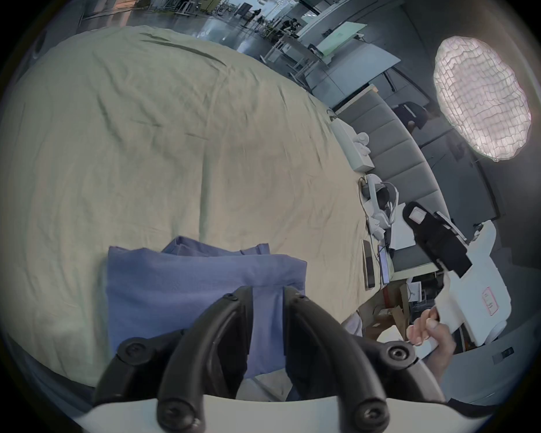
How far is the surface at x=273, y=76 from where the picture was taken (metres)?
0.616
Depth reading at the surface at x=200, y=90 (metres)?
0.292
Please tell me the depth of the surface at x=383, y=241 as seen from the camera. [metres]
0.626
Please tell me the depth of the surface at x=245, y=271 as seen from the camera. [metres]
0.206
Measure the straight-line distance from the surface at x=245, y=271 to the surface at x=273, y=76. [metres]
0.864
